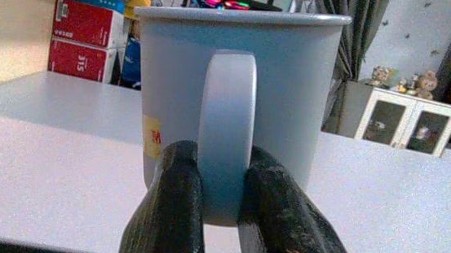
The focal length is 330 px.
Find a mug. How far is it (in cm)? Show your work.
Location: (234, 80)
Edges: (232, 225), (242, 10)
Apparent size = sqrt((242 - 232)**2 + (225 - 10)**2) = 215 px
Physical size ~ 6.0 cm
Depth = focal length * physical size / apparent size = 330 * 6.0 / 215 = 9.2 cm
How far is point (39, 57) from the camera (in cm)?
84.9
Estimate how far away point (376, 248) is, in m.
0.370
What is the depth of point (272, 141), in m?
0.113
